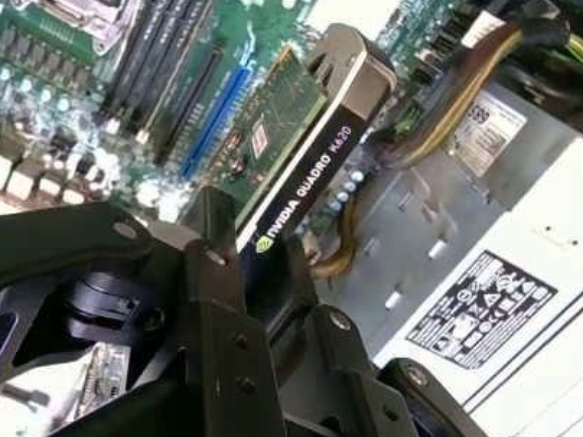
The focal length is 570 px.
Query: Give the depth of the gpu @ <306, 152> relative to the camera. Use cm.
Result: About 14.4 centimetres.
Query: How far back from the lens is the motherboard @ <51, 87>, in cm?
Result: About 37.2 centimetres.
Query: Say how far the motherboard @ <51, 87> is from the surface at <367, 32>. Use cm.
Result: About 20.9 centimetres.
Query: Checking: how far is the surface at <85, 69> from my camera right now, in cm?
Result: About 36.9 centimetres.
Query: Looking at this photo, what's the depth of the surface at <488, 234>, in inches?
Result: About 11.4 inches.
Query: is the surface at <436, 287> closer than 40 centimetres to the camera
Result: Yes.
